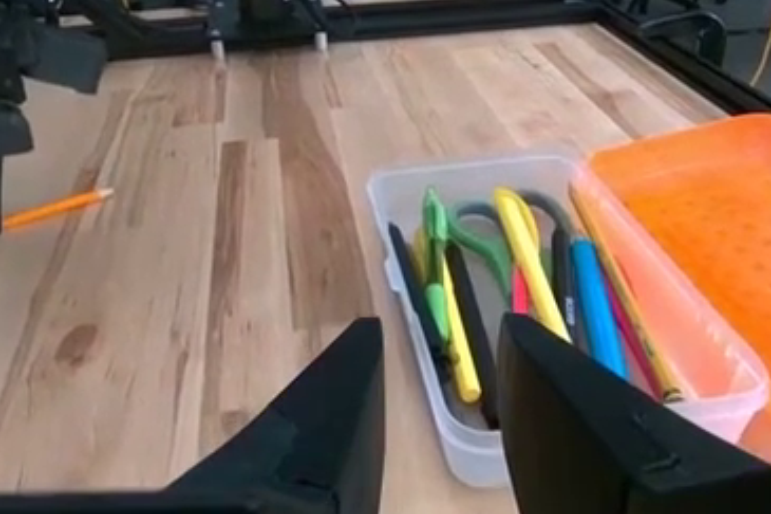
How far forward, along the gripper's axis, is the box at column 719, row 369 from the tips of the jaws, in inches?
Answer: 6
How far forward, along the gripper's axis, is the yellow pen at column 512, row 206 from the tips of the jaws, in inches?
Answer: 10
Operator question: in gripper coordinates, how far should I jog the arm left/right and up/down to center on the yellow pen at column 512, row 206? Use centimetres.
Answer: right by 7 and down by 7
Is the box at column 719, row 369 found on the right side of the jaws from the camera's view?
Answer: Yes
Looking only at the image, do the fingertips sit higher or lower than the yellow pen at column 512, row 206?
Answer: Lower
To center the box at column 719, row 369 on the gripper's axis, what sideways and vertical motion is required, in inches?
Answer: right by 5 and down by 4
